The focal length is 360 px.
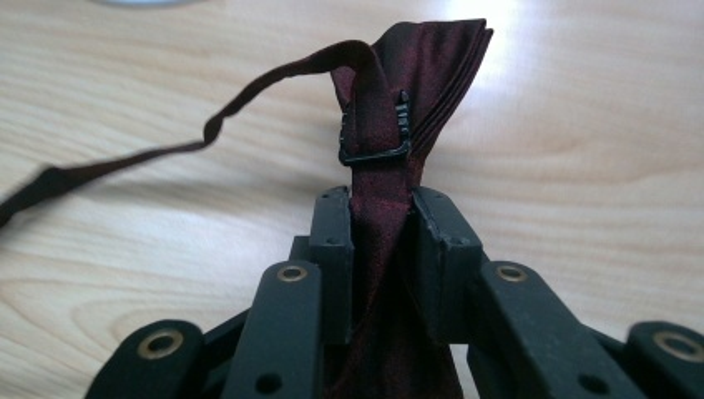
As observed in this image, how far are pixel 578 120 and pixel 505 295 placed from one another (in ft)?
0.475

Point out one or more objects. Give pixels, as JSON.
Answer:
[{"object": "dark red satin bow tie", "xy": [415, 75]}]

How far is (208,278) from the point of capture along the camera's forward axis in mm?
129

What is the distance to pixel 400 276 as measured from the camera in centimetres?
9.5

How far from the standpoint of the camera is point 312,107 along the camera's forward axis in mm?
169

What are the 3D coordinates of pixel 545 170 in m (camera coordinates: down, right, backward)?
(-0.012, 0.084, -0.156)

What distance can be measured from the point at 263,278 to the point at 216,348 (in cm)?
1.5

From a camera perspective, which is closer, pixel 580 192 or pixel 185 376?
pixel 185 376

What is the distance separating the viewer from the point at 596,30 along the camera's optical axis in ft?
0.670

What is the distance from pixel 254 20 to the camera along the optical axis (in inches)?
7.82

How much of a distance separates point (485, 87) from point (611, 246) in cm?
9.1

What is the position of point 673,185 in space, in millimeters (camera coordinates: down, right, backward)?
(-6, 139, -155)

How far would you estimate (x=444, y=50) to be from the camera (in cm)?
11.4

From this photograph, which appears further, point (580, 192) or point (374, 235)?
point (580, 192)

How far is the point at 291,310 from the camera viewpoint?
6.1 cm

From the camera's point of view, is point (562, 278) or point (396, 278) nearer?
point (396, 278)

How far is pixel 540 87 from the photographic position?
0.181 meters

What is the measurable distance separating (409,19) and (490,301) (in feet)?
0.602
